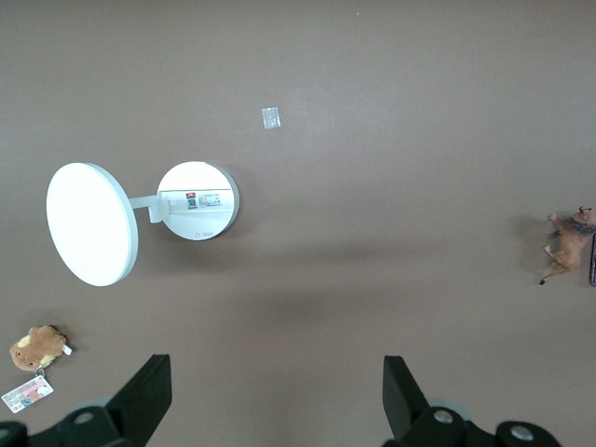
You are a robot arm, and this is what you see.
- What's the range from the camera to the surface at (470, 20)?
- 51.1 centimetres
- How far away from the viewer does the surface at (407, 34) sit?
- 51.8 centimetres
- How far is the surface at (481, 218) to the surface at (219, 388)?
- 51.1 centimetres
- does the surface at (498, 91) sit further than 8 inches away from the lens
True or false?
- true
